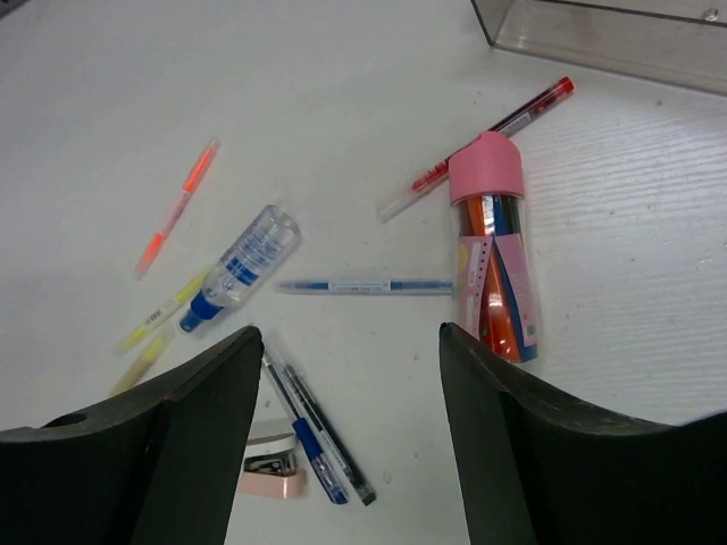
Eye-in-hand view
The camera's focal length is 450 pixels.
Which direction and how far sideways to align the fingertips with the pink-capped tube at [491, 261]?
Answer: 7.2 cm to the right, approximately.
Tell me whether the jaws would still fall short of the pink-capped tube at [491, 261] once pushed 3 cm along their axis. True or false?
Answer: true
